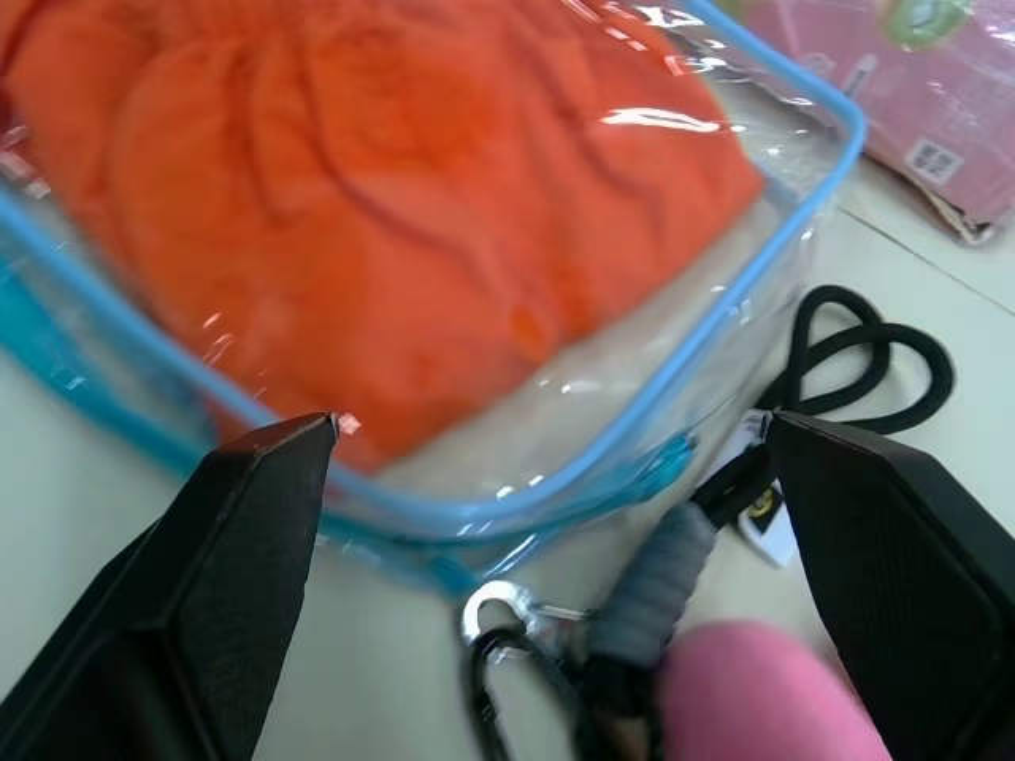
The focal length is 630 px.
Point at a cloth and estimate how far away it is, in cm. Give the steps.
Pixel: (375, 205)
Edges: (91, 234), (717, 234)
Apparent size = 717 - 91 = 626 px
Physical size ≈ 16.2 cm
Depth = focal length * physical size / apparent size = 630 * 16.2 / 626 = 16.3 cm
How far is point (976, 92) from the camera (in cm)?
21.6
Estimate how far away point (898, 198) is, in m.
0.246
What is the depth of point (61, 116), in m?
0.153
